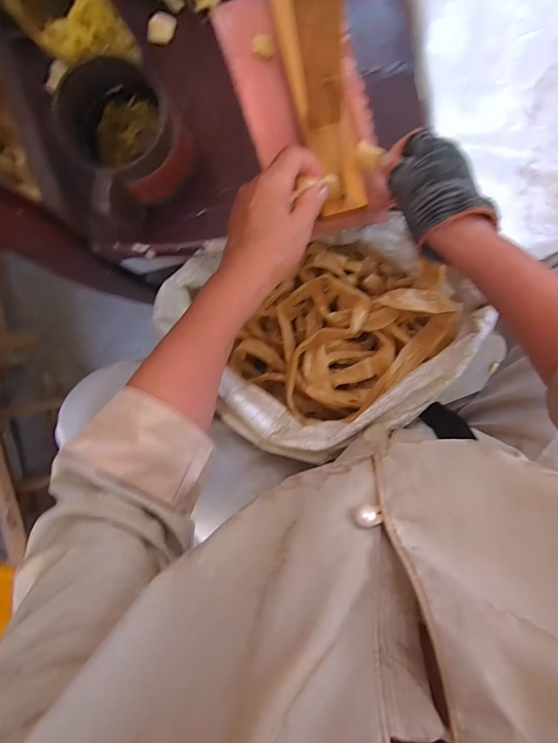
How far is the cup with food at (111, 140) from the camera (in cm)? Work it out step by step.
Opposite edges: (77, 64), (168, 199)
Physical span ≈ 14.9 cm
Span in the image = √((168 - 77)² + (199 - 64)²) = 163 px
Focal length ≈ 360 px
Distance from the camera = focal length × physical span / span in the image = 360 × 14.9 / 163 = 32.9 cm
